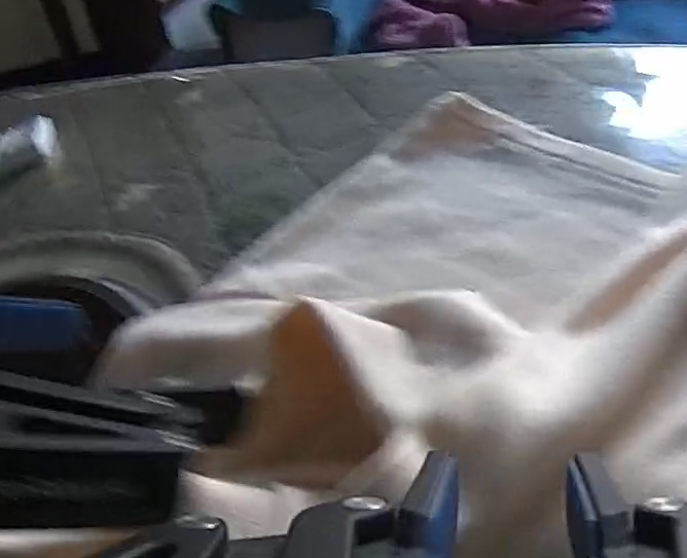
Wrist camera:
Q1. I want to know how far the spot at pixel (425,125) is from the camera.
A1. Around 0.393 metres.

Q2. How far into the scene is the spot at pixel (442,317), counting from the camera?
A2. Around 0.255 metres.

Q3. What depth would a depth sensor at the camera report for the spot at pixel (87,20)?
A3. Around 2.450 metres.

